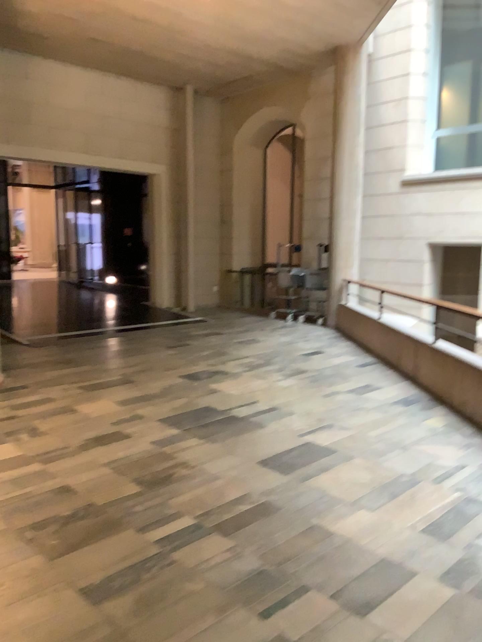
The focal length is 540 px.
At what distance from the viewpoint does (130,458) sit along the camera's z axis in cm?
375

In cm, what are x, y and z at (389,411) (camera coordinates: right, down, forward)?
(133, 83, 483)

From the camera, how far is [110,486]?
334cm

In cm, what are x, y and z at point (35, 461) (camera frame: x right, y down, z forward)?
(-143, 98, 369)

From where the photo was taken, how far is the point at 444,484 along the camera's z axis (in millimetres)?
3414

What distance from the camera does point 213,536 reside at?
2787mm

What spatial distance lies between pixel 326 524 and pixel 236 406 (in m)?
2.07

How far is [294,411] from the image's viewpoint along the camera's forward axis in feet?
15.7

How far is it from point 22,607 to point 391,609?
155 centimetres

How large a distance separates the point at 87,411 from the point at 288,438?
181 cm

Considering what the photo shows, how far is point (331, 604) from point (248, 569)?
1.39ft

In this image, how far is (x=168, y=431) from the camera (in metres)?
4.28

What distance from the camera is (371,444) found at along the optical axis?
4082 mm

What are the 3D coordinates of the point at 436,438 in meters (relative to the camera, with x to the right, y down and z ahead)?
(1.53, 0.94, 4.20)

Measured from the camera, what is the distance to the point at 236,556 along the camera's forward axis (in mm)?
2607

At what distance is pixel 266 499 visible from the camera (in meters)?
3.21

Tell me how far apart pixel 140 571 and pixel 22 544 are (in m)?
0.67
